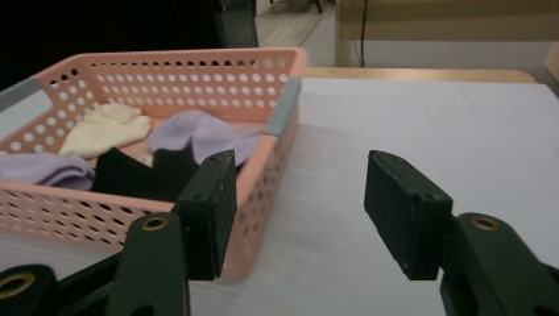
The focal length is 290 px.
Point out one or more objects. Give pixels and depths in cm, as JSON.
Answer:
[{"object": "cream sock", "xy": [108, 129], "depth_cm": 33.3}]

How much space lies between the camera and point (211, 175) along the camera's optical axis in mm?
83

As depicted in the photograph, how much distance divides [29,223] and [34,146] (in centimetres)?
12.7

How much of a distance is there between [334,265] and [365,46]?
2.08m

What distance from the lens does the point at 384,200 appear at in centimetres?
8.7

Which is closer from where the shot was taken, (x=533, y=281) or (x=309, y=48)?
(x=533, y=281)

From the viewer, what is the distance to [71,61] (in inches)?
13.29

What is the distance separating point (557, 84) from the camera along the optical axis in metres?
1.48

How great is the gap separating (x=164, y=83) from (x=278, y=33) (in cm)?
250.6

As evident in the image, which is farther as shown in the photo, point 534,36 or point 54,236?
point 534,36

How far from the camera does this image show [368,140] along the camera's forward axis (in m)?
0.29

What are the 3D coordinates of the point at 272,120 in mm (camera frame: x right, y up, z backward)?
(-4, 24, -187)

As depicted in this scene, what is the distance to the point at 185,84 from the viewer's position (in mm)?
333

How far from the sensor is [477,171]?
0.24 metres

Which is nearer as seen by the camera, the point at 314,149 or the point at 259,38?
the point at 314,149

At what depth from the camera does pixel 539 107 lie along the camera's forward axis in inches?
11.73

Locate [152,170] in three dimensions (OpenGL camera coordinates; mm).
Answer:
(-113, -11, -255)

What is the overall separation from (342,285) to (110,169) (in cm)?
21.2
